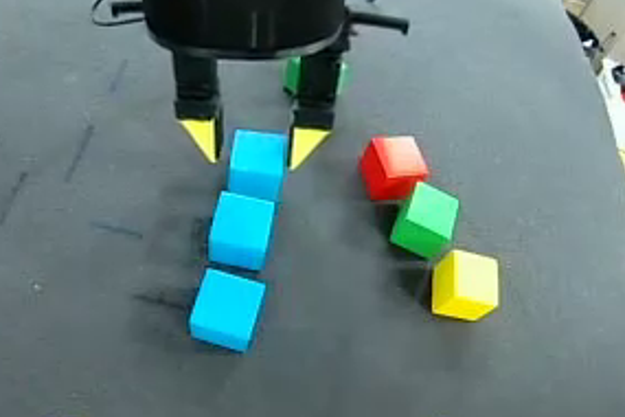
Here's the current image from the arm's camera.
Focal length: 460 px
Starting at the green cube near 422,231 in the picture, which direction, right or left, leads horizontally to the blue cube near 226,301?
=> Left.
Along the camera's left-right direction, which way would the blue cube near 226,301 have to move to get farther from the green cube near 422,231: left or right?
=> Left.
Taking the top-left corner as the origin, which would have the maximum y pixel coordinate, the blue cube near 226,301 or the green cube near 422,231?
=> The blue cube.
